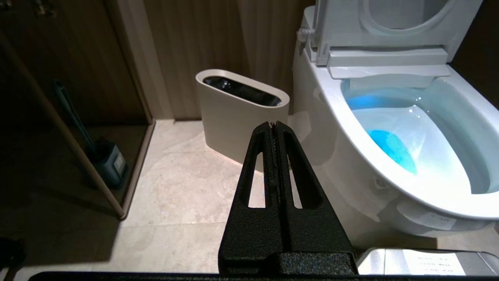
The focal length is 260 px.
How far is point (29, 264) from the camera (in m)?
0.741
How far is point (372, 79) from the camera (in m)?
0.656
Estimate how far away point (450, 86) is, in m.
0.635
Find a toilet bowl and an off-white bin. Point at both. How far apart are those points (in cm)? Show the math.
Toilet bowl: at (394, 123), depth ≈ 76.2 cm
Off-white bin: at (232, 115), depth ≈ 82.3 cm
Offset in the image plane ≈ 49.2 cm
Depth offset = 82.3 - 76.2 = 6.1 cm
Distance = √(offset in the image plane² + depth offset²) = √(49.2² + 6.1²) = 49.6 cm
